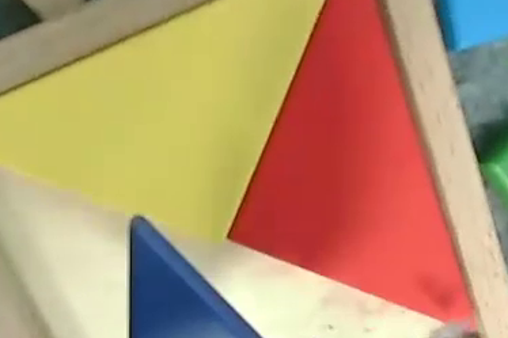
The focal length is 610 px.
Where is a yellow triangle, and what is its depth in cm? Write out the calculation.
Pixel: (152, 125)
Endpoints: (131, 38), (221, 238)
Size in pixels = √((221 − 131)² + (238 − 38)²) = 219 px
Real size ≈ 4.7 cm
Depth = focal length × real size ÷ size in pixels = 610 × 4.7 ÷ 219 = 13.1 cm
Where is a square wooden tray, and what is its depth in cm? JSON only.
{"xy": [22, 247], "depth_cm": 14.5}
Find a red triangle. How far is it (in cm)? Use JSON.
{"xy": [340, 205], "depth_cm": 14.3}
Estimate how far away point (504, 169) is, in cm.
14.4
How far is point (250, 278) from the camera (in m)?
0.152
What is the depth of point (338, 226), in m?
0.144
